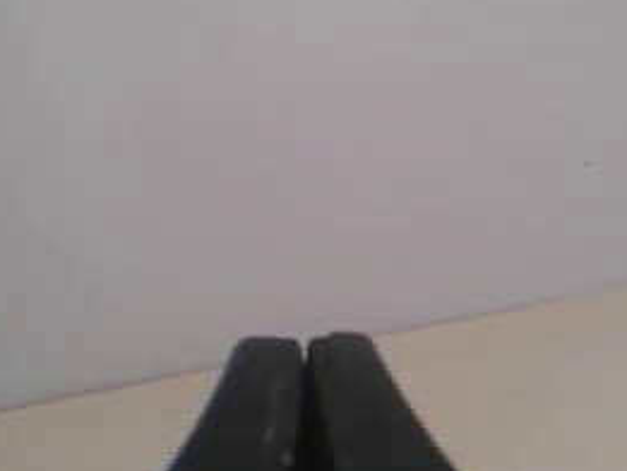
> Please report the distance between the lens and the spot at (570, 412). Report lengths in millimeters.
587
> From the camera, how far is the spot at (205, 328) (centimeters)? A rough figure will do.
71
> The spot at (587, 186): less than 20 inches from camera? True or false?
False
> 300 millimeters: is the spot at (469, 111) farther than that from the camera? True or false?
True
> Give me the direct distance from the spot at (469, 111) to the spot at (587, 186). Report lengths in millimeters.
80
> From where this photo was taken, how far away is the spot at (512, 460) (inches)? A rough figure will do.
22
